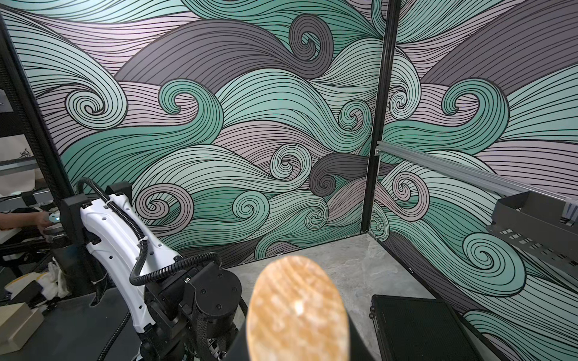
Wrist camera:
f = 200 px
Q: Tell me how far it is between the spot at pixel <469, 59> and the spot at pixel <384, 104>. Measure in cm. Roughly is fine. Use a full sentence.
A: The estimated distance from the spot at pixel <384, 104> to the spot at pixel <469, 59> is 30 cm.
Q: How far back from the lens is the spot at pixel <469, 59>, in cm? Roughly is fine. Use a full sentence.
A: The spot at pixel <469, 59> has a depth from the camera of 53 cm.
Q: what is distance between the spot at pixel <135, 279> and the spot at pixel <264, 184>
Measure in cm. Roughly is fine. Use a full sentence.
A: A straight line from the spot at pixel <135, 279> to the spot at pixel <264, 184> would be 51 cm long.
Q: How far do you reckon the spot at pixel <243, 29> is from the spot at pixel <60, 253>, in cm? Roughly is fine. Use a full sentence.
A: The distance separating the spot at pixel <243, 29> and the spot at pixel <60, 253> is roughly 80 cm.
